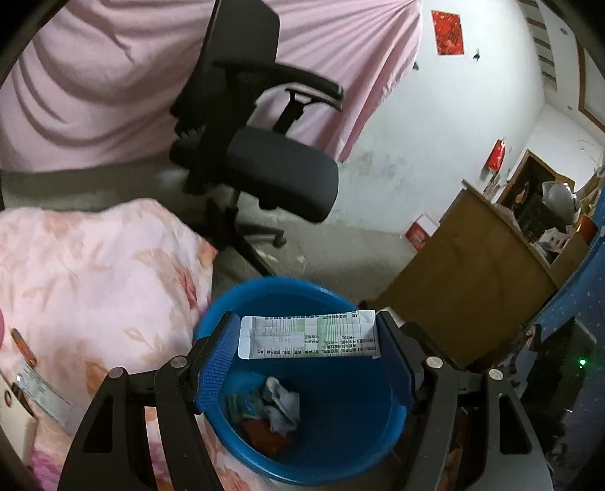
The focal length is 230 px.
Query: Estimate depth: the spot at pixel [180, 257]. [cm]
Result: It's 22.7 centimeters away.
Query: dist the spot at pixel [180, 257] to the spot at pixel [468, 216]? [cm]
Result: Just about 67.2 centimeters.
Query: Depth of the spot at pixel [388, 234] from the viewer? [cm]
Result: Its depth is about 192.8 centimeters.
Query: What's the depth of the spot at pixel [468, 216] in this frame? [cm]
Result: Somewhere near 53.0 centimeters.
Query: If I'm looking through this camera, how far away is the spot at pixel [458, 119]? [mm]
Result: Close to 1268 millimeters.
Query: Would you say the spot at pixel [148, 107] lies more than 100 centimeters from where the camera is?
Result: no
